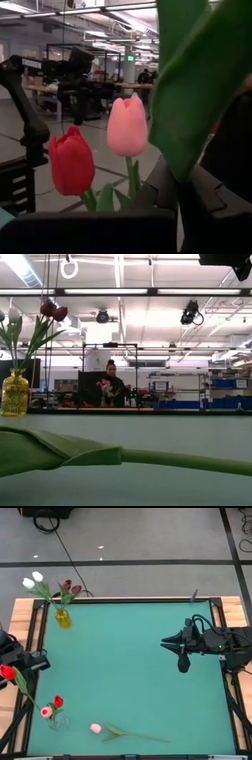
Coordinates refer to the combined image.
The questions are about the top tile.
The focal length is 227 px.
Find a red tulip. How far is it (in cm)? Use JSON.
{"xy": [72, 162], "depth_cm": 16.3}
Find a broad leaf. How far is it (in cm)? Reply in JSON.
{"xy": [214, 77], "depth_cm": 6.7}
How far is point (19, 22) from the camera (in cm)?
516.3
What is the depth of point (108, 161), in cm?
328.6
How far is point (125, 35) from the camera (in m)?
5.26
